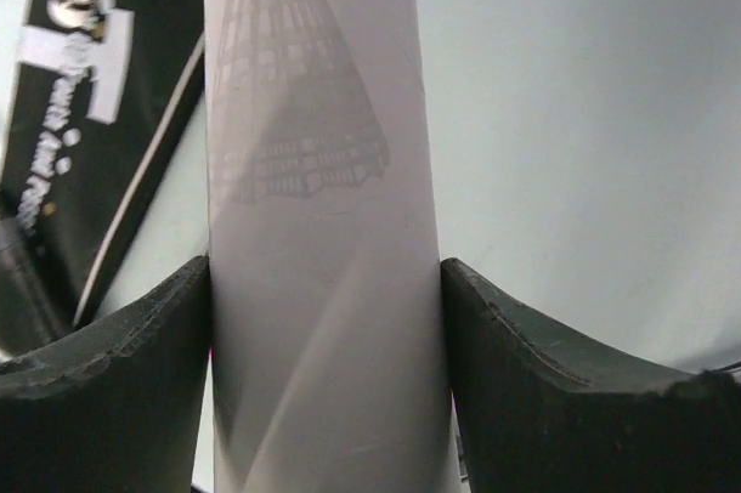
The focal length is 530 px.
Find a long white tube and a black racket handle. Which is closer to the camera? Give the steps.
Long white tube: pixel (328, 346), depth: about 11.2 cm
Black racket handle: pixel (49, 322), depth: about 40.4 cm
Depths: 11.2 < 40.4
Answer: long white tube
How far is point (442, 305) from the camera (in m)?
0.133
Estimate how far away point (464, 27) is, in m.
0.318
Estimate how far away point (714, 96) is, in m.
0.278
